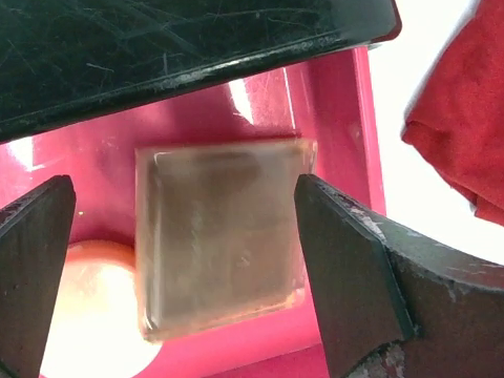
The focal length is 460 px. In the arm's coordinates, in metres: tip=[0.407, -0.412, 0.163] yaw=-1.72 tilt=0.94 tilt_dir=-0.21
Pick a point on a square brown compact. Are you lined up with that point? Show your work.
Square brown compact: pixel (221, 238)
Spot straight below the gripper: (183, 184)
Error right in the picture ≈ 0.014 m
Error up in the picture ≈ -0.019 m
Picture right, in the arm's axes = (cos(yaw), sin(yaw)) = (cos(-1.72), sin(-1.72)) = (-0.149, -0.989)
Picture up, in the arm's axes = (-sin(yaw), cos(yaw)) = (0.989, -0.149)
Move = error right · picture right + error up · picture up = 0.014 · (-0.149, -0.989) + (-0.019) · (0.989, -0.149) = (-0.021, -0.011) m
Target = tip + move = (0.407, -0.412) + (-0.021, -0.011) = (0.386, -0.423) m
Distance to move = √((-0.021)² + (-0.011)²) = 0.024 m
Lined up (within 0.02 m)? 0.024 ≥ 0.02, so no
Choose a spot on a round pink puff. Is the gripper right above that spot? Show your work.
Round pink puff: pixel (89, 300)
Spot straight below the gripper: (183, 184)
Error right in the picture ≈ -0.033 m
Error up in the picture ≈ -0.042 m
Picture right, in the arm's axes = (cos(yaw), sin(yaw)) = (cos(-1.72), sin(-1.72)) = (-0.149, -0.989)
Picture up, in the arm's axes = (-sin(yaw), cos(yaw)) = (0.989, -0.149)
Move = error right · picture right + error up · picture up = -0.033 · (-0.149, -0.989) + (-0.042) · (0.989, -0.149) = (-0.037, 0.039) m
Target = tip + move = (0.407, -0.412) + (-0.037, 0.039) = (0.370, -0.373) m
Distance to move = √((-0.037)² + 0.039²) = 0.054 m
Lined up (within 0.02 m)? 0.054 ≥ 0.02, so no
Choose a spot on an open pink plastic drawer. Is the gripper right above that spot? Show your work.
Open pink plastic drawer: pixel (341, 118)
Spot straight below the gripper: (183, 184)
Error right in the picture ≈ 0.055 m
Error up in the picture ≈ 0.022 m
Picture right, in the arm's axes = (cos(yaw), sin(yaw)) = (cos(-1.72), sin(-1.72)) = (-0.149, -0.989)
Picture up, in the arm's axes = (-sin(yaw), cos(yaw)) = (0.989, -0.149)
Move = error right · picture right + error up · picture up = 0.055 · (-0.149, -0.989) + 0.022 · (0.989, -0.149) = (0.014, -0.058) m
Target = tip + move = (0.407, -0.412) + (0.014, -0.058) = (0.421, -0.470) m
Distance to move = √(0.014² + (-0.058)²) = 0.060 m
Lined up (within 0.02 m)? 0.060 ≥ 0.02, so no
